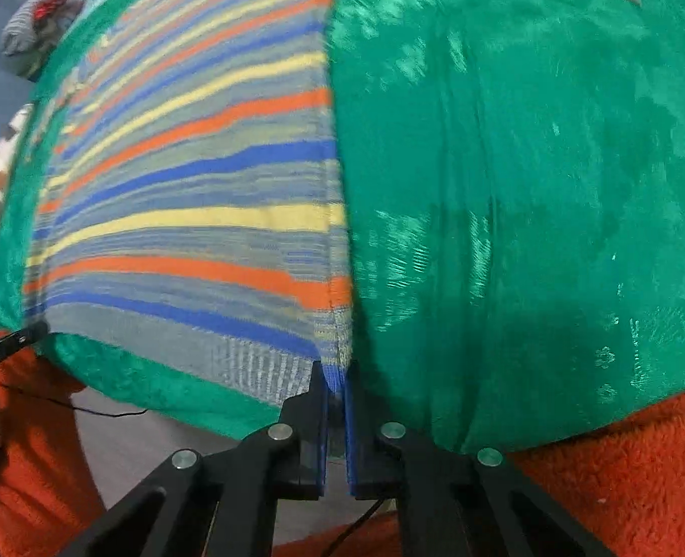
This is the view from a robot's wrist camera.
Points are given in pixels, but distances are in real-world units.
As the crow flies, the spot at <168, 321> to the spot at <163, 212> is 0.06 m.
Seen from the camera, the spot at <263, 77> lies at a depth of 0.13 m.
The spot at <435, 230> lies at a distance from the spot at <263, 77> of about 0.12 m.
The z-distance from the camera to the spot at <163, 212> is 0.15 m.
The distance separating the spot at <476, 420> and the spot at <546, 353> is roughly 0.04 m.
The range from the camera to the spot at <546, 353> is 0.10 m.
